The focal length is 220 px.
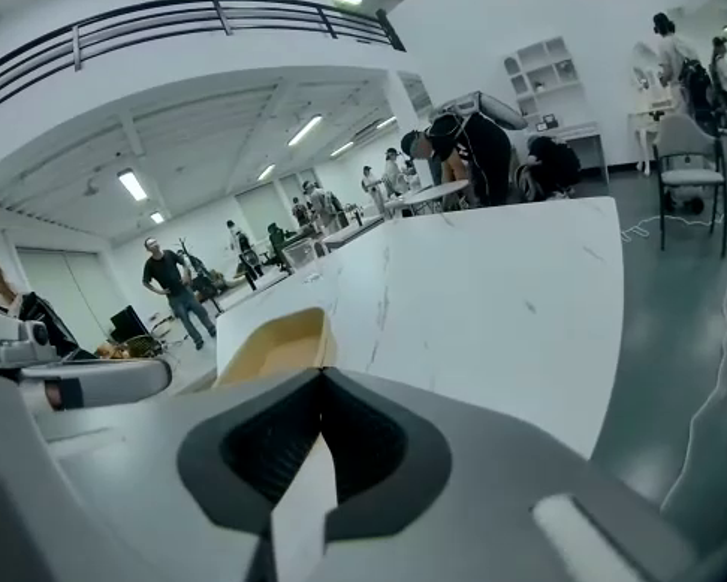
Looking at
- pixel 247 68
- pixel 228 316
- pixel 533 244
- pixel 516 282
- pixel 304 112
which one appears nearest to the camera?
pixel 516 282

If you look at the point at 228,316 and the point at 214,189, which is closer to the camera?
the point at 228,316

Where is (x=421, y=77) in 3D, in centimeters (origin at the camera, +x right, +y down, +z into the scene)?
(116.8, -365.5, 296.1)

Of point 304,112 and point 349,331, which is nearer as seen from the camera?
point 349,331

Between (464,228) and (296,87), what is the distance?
3619mm

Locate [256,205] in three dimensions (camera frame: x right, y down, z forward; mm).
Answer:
(-2318, -1856, 4359)

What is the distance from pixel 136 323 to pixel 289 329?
17.671 ft

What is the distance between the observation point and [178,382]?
2.258 meters

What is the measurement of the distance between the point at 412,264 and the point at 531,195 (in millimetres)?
3018

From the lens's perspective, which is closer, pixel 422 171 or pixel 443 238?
pixel 443 238

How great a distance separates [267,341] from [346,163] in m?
6.040

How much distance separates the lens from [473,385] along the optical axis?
182 mm

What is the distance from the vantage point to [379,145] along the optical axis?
4.973 metres

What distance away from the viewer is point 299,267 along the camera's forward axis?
22.20 inches

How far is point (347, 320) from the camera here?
1.126 ft

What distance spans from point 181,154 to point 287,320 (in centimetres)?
417.2

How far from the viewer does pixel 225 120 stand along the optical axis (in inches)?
91.62

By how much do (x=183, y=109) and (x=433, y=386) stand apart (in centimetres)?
331.2

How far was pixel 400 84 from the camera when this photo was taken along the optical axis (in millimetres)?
2658

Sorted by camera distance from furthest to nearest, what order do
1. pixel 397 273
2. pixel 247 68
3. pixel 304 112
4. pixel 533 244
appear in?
pixel 304 112 → pixel 247 68 → pixel 397 273 → pixel 533 244

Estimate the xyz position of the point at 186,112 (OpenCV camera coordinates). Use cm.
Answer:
(-205.2, -210.2, 168.4)

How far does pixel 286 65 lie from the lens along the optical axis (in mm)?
1564

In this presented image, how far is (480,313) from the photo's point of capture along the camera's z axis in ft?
0.832
